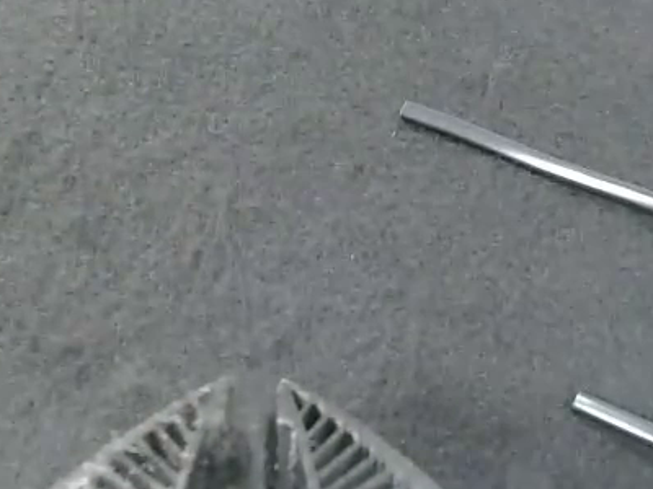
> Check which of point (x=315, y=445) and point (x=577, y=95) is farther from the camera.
Point (x=577, y=95)
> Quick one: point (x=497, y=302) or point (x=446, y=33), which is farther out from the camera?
Point (x=446, y=33)
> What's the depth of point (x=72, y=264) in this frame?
18.1 cm
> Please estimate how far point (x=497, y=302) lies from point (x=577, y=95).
6.2 cm
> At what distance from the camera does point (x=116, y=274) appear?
18.0 cm
